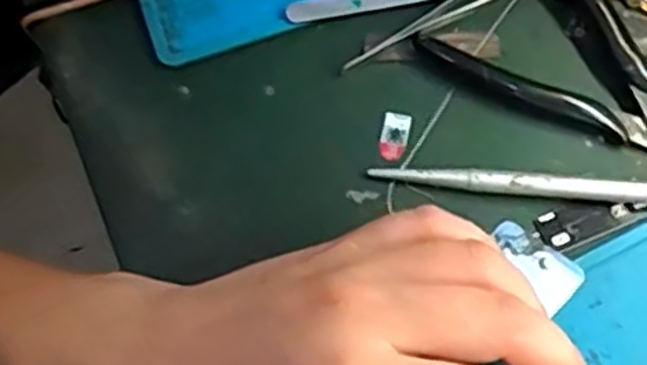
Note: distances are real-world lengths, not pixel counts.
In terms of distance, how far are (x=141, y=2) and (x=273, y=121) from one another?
77 millimetres

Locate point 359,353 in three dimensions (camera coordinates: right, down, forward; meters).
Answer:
(0.010, 0.048, 0.232)

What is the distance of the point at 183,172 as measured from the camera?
0.33 meters

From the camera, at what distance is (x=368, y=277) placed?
0.825 ft

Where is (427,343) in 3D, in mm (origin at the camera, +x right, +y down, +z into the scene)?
(30, 47, 240)

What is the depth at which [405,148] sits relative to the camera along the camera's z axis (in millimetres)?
327

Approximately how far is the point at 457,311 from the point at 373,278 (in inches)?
1.06

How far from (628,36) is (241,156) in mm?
166

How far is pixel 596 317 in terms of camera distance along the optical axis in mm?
295

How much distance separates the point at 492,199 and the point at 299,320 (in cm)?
10.6

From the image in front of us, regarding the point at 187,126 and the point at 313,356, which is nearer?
the point at 313,356

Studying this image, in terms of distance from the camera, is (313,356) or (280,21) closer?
(313,356)

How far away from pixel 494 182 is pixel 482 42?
6.5 cm

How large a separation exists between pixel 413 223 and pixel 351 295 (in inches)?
1.51

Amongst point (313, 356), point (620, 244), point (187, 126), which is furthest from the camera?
point (187, 126)

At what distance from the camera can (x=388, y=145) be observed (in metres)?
0.33

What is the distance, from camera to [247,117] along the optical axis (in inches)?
13.17

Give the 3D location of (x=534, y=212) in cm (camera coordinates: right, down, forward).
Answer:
(8.1, 1.2, 31.3)

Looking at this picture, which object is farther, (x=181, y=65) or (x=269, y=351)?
(x=181, y=65)

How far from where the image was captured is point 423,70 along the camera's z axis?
33.6 centimetres

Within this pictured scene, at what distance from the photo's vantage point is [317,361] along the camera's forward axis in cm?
23.1

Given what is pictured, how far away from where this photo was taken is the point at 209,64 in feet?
1.13

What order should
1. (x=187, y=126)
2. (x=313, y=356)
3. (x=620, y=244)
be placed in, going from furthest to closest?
(x=187, y=126)
(x=620, y=244)
(x=313, y=356)
